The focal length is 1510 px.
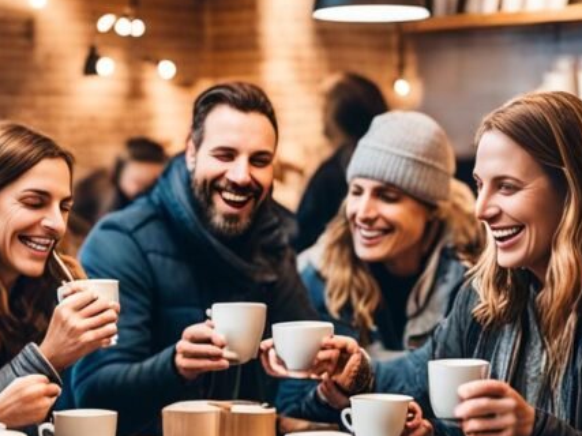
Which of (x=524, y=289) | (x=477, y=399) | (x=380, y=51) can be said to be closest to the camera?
(x=477, y=399)

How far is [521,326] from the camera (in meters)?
3.04

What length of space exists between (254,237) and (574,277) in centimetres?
115

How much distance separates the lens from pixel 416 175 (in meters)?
4.34

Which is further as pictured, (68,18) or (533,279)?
(68,18)

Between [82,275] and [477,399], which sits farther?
[82,275]

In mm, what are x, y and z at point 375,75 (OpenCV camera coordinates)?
(471, -795, 8407)

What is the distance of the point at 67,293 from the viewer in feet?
9.66

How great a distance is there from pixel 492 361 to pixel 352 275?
1.45 metres

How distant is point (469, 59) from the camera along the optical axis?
8.12 m

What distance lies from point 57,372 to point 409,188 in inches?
61.3

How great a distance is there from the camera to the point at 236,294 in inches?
149

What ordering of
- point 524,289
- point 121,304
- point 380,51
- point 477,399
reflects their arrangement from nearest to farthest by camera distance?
point 477,399 → point 524,289 → point 121,304 → point 380,51

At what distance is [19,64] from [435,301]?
4.65 m

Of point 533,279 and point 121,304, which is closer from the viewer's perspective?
point 533,279

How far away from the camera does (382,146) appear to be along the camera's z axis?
14.3 ft

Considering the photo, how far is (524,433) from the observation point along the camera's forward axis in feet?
8.48

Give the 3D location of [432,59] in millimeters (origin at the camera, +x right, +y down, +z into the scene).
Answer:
(780, -874, 8301)

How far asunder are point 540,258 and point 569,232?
100mm

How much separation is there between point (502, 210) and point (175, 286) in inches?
41.1

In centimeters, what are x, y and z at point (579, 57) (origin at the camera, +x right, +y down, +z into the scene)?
(144, -80, 752)

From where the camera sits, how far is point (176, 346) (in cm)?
312

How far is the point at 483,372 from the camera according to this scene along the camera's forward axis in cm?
262
